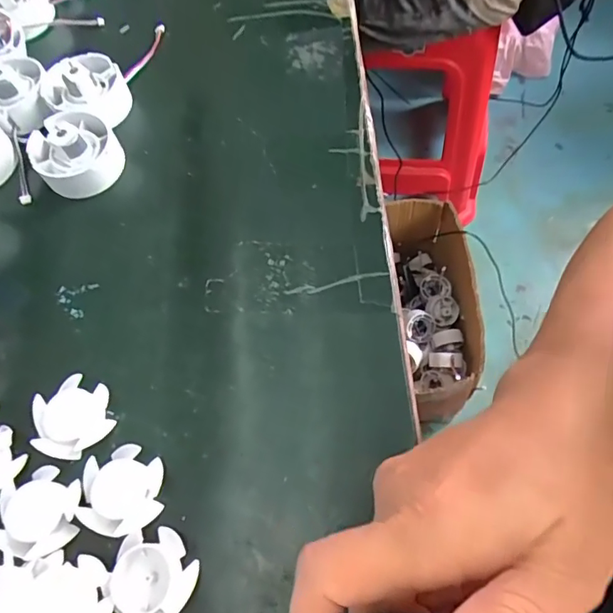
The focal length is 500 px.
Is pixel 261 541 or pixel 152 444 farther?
pixel 152 444

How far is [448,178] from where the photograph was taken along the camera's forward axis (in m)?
1.015

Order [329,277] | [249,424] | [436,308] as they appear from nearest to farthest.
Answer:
[249,424], [329,277], [436,308]

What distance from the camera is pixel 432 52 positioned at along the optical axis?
80.8cm

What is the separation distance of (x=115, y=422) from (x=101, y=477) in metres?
0.030

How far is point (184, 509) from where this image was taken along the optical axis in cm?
24.2

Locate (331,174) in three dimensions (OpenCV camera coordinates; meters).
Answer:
(0.016, -0.084, 0.316)

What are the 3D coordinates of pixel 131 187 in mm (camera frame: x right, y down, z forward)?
(-118, -80, 335)

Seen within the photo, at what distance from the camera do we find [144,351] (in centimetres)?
27.9

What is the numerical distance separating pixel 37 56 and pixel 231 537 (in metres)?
0.426

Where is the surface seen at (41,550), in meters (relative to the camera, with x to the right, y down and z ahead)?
(-0.124, 0.114, 0.233)

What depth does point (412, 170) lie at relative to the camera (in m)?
1.010

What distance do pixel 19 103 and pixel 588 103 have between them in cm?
127.4

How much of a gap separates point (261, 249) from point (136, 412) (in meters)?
0.115

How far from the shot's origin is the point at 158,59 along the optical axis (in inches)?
15.15

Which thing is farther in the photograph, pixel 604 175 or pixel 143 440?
pixel 604 175

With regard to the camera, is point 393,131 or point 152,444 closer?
point 152,444

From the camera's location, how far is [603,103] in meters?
1.212

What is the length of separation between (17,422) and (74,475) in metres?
0.047

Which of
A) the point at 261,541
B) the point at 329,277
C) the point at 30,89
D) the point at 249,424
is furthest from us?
the point at 30,89

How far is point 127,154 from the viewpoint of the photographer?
345 millimetres

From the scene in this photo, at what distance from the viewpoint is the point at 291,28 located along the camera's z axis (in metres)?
0.375

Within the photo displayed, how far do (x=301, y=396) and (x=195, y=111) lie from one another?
222 millimetres
